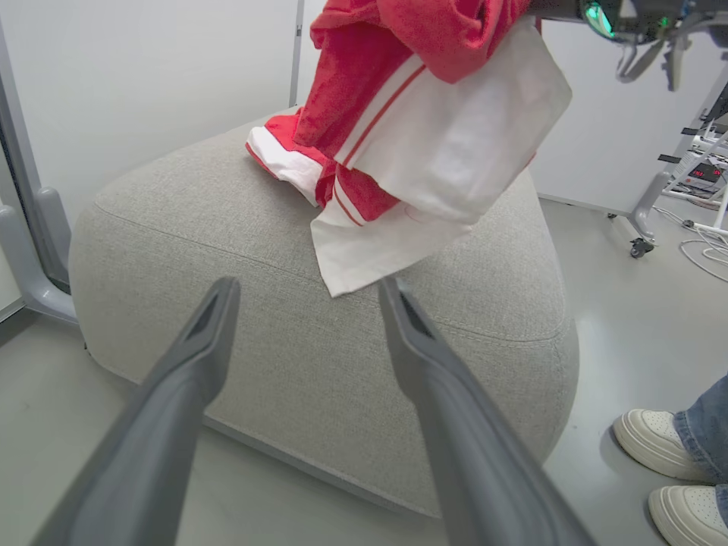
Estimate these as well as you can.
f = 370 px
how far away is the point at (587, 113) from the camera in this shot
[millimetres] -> around 1262 mm
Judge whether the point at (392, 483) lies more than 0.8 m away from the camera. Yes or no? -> no
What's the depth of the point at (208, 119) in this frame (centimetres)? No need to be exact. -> around 95 cm
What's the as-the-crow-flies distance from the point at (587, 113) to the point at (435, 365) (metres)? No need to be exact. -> around 1.49 m
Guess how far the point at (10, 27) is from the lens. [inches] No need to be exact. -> around 17 in
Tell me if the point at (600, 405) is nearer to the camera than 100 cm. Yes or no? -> yes
